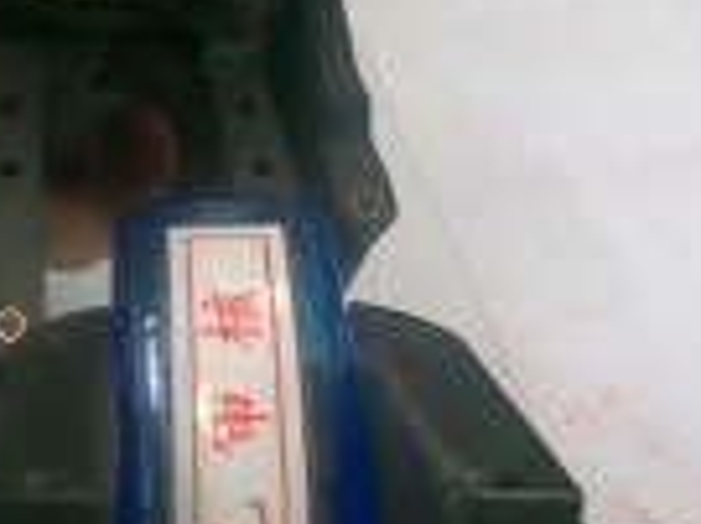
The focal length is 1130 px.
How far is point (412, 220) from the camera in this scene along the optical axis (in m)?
0.39

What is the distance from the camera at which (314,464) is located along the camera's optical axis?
0.289ft

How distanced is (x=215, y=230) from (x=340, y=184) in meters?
0.08

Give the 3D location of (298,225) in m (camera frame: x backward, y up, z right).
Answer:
(-0.098, 0.003, -0.005)

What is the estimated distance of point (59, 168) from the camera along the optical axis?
0.645 ft

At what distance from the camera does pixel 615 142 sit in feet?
1.41

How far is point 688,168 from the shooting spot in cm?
42.2

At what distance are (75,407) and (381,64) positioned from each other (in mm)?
382

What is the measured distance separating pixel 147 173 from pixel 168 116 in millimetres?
18

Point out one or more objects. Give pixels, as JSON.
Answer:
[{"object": "blue transparent plastic stamp", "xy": [241, 474]}]

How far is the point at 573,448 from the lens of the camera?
322mm

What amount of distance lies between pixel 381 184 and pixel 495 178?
9.16 inches

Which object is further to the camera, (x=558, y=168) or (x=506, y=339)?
(x=558, y=168)

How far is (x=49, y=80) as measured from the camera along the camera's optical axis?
169mm

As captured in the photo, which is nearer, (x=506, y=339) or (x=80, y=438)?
(x=80, y=438)

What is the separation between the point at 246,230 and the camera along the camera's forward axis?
3.79 inches

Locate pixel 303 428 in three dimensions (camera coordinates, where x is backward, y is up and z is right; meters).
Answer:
(-0.089, -0.013, -0.004)

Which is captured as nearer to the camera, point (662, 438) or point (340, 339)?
point (340, 339)
